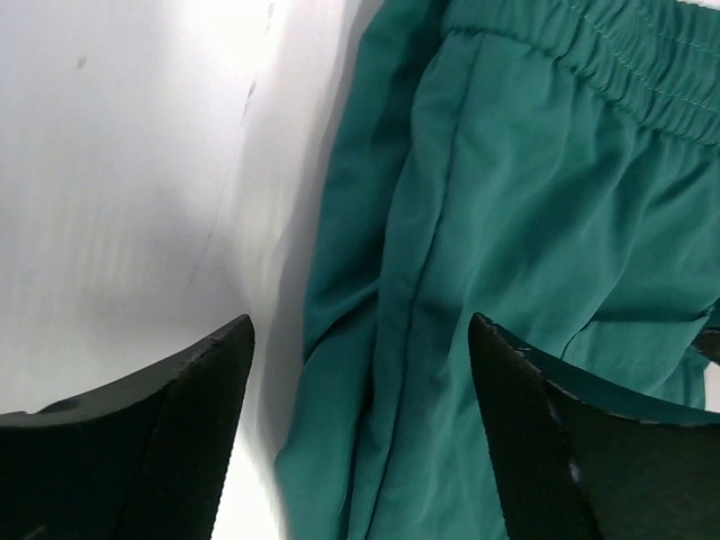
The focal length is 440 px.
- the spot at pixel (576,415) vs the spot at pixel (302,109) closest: the spot at pixel (576,415)
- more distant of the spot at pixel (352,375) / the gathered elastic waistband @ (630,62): the gathered elastic waistband @ (630,62)
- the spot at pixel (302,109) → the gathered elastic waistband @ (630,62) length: 12.0 centimeters
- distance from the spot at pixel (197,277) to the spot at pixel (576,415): 11.4 centimeters
